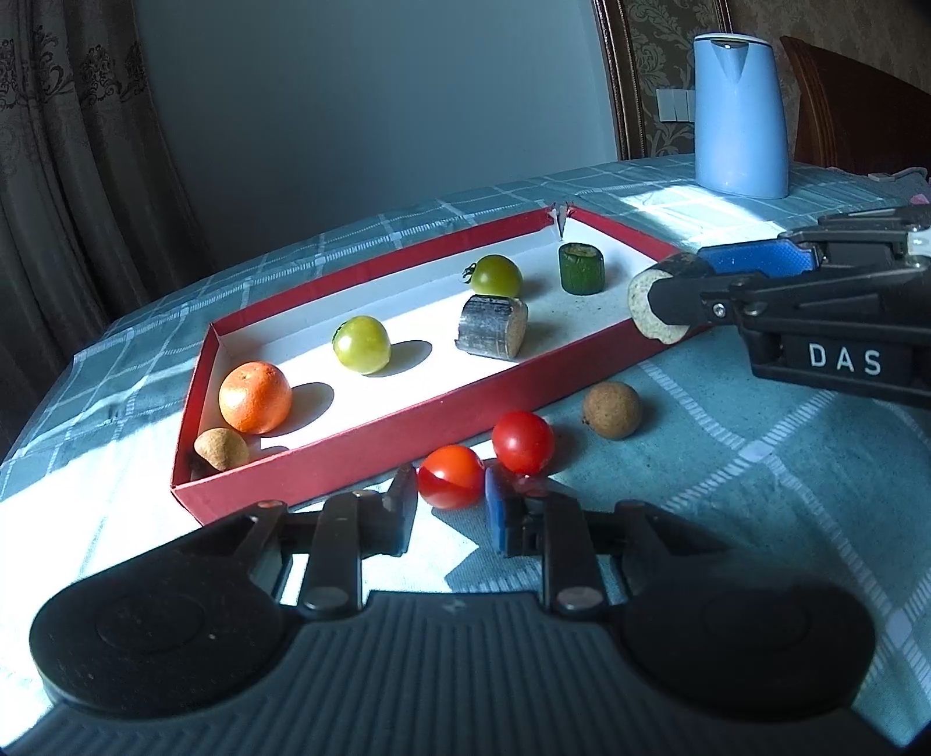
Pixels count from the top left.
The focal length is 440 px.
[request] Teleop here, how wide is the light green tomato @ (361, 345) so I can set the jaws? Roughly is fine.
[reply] The light green tomato @ (361, 345) has a width of 33 millimeters.
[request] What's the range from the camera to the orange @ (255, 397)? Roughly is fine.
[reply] The orange @ (255, 397) lies at roughly 216 millimeters from the camera.
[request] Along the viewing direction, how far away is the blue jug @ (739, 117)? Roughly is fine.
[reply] The depth at the blue jug @ (739, 117) is 399 millimeters.
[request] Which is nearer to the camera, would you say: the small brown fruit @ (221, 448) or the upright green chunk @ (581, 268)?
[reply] Between the upright green chunk @ (581, 268) and the small brown fruit @ (221, 448), the nearer to the camera turns out to be the small brown fruit.
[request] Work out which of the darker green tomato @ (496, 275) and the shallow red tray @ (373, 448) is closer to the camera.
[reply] Of the darker green tomato @ (496, 275) and the shallow red tray @ (373, 448), the lower depth value goes to the shallow red tray.
